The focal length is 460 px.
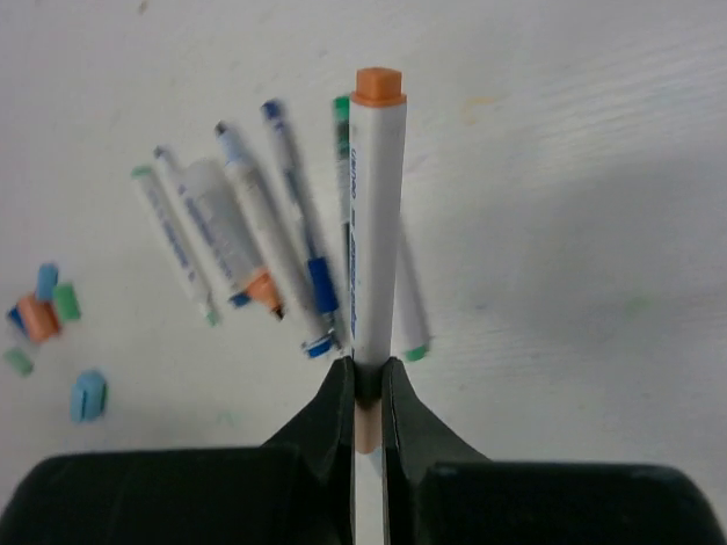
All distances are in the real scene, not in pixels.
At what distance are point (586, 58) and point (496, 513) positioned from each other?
18.0 cm

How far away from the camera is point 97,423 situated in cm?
39.9

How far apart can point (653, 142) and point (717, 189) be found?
0.027 m

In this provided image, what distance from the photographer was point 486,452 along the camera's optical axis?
0.219m

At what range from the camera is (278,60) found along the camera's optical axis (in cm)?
23.3

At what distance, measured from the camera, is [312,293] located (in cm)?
24.6

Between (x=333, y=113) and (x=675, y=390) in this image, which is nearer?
(x=675, y=390)

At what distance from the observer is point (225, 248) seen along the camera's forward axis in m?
0.260

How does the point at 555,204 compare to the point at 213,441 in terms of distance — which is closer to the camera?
the point at 555,204

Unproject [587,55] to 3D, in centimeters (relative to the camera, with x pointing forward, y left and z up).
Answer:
(16.6, -8.3, 8.0)

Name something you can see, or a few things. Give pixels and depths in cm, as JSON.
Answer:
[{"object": "orange cap", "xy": [378, 84], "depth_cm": 9.5}, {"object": "white pen", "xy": [375, 215], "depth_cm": 11.0}]

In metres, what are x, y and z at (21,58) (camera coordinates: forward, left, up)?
(0.344, 0.255, 0.159)

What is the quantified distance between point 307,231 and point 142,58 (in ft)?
0.519

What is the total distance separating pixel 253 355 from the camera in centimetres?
28.5

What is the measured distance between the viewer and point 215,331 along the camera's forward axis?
298 millimetres

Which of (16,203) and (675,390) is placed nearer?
(675,390)

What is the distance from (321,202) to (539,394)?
0.140m

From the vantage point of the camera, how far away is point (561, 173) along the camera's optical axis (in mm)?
179
